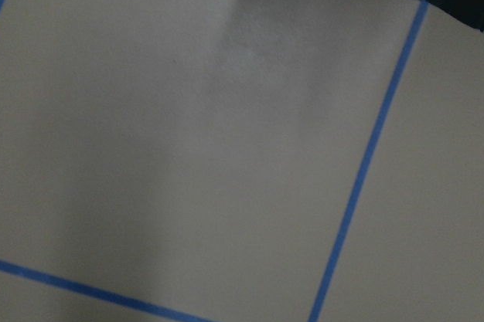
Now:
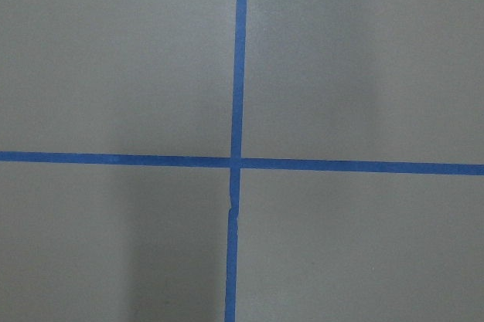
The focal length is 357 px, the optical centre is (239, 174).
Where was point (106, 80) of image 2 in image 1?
[212, 245]
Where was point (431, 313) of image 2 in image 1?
out of view
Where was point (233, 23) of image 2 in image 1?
[339, 228]
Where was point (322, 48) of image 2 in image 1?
[404, 272]
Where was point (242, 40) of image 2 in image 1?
[343, 245]
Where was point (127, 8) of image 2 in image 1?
[251, 184]
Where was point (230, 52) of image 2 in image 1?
[329, 253]
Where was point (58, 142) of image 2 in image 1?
[146, 291]
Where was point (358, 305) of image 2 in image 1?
out of view
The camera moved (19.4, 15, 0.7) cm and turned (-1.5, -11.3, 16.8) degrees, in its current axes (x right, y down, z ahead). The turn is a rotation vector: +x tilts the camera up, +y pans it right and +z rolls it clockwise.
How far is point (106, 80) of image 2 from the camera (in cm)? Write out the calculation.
Same point in image 1: (212, 245)
Lens distortion: small
With the camera's turn undone = (212, 245) rotated by (1.5, 11.3, -16.8) degrees = (302, 231)
Parallax in x = 302 - 106 = 196 px
Pixels from centre = 302 - 239 = 63 px
Depth = (focal length * move right - pixels from centre * move ahead) / parallax = (357 * 19.4 - 63 * 0.7) / 196 = (6925.8 - 44.1) / 196 = 6881.7 / 196 = 35.1 cm
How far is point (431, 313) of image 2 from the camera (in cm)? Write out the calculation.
Same point in image 1: out of view, so can't triangulate
Estimated depth ~ 33.2 cm
